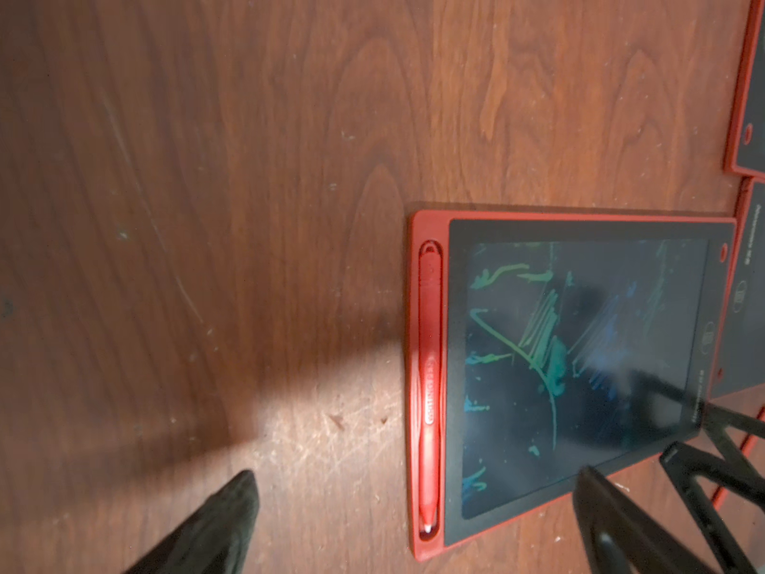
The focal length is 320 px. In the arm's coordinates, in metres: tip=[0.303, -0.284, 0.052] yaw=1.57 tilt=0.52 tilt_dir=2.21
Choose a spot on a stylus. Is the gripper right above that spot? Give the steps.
Stylus: pixel (429, 387)
Going straight down, the gripper lands at: (382, 416)
Gap right in the picture ≈ 0.019 m
Gap up in the picture ≈ 0.009 m
Picture right, in the arm's axes = (cos(yaw), sin(yaw)) = (cos(1.57), sin(1.57)) = (0.001, 1.000)
Picture up, in the arm's axes = (-sin(yaw), cos(yaw)) = (-1.000, 0.001)
Move = gap right × picture right + gap up × picture up = 0.019 × (0.001, 1.000) + 0.009 × (-1.000, 0.001) = (-0.009, 0.019) m
New position = tip + move = (0.303, -0.284) + (-0.009, 0.019) = (0.294, -0.265) m
Length of the move = √((-0.009)² + 0.019²) = 0.021 m
Lined up (within 0.02 m)? 0.021 ≥ 0.02, so no
